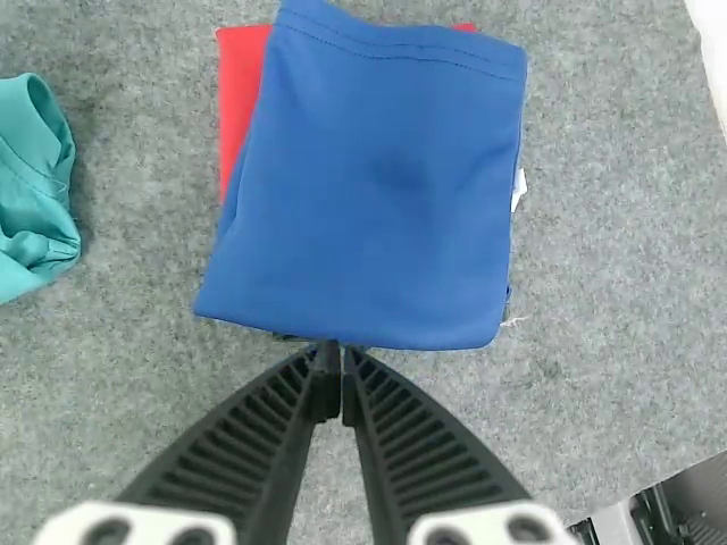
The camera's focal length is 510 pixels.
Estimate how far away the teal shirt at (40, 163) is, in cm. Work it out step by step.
True size ≈ 10.2 cm
Endpoints: (40, 80), (40, 287)
Apparent size = 287 − 80 = 207 px
Depth = focal length × true size / apparent size = 510 × 10.2 / 207 = 25.1 cm
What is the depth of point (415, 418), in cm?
10.4
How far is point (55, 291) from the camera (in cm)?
27.4
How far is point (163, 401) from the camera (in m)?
0.284
